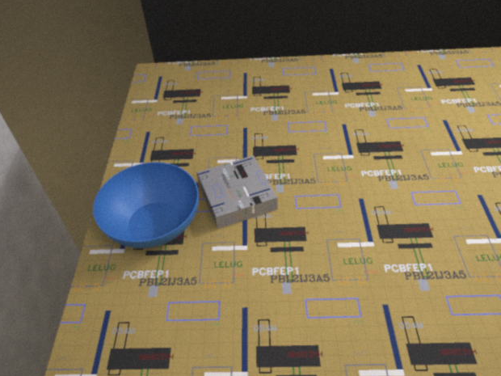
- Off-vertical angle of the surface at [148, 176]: 28 deg
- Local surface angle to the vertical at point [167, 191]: 46 deg
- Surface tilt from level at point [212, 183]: 0 deg
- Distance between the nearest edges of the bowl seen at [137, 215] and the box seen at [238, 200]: 0.6 inches
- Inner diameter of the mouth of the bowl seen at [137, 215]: 4.9 inches
